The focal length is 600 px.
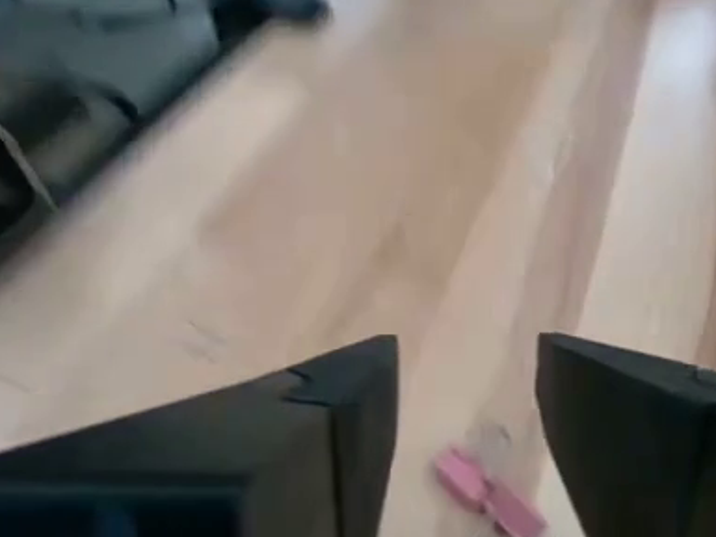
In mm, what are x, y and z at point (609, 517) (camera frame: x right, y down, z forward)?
(35, 34, 81)

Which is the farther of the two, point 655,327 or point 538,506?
point 655,327

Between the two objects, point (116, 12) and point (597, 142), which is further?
point (116, 12)

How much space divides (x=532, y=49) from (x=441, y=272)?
157 millimetres

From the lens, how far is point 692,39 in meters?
0.310

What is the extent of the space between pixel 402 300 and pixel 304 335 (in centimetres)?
3.5

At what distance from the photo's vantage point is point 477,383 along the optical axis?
18.5cm

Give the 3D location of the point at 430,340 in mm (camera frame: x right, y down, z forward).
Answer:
(24, 23, 195)

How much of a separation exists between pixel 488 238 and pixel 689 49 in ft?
0.610

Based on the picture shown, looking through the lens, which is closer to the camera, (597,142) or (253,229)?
(253,229)

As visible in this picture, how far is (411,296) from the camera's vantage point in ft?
0.675

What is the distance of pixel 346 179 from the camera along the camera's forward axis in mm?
241

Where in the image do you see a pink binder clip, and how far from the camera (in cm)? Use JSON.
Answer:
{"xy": [478, 493], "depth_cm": 16.5}

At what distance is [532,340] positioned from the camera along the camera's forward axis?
19.4 centimetres

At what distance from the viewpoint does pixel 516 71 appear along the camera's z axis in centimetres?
29.0

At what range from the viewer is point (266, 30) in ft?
1.013

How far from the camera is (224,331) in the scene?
0.198 meters

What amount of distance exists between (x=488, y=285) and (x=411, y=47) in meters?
0.151
